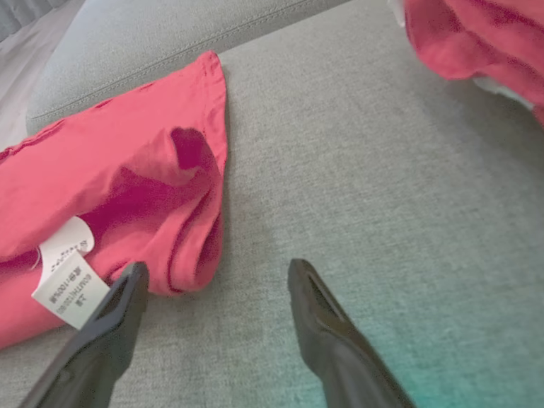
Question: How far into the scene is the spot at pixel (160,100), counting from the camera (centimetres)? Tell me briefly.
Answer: Roughly 25.0 centimeters.

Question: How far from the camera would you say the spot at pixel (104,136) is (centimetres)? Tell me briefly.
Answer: Maybe 23.6 centimeters.

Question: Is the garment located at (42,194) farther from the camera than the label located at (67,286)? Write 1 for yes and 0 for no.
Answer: 1

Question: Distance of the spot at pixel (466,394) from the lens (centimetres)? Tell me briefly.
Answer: About 9.3 centimeters from the camera.

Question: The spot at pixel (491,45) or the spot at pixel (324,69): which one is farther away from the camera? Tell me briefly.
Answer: The spot at pixel (324,69) is more distant.

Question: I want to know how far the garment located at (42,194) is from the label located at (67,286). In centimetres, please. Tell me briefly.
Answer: Approximately 11.8 centimeters.

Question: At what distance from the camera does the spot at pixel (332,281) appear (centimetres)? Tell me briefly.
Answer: The spot at pixel (332,281) sits about 12.1 centimeters away.

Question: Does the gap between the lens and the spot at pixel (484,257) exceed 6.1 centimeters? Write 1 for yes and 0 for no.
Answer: 1

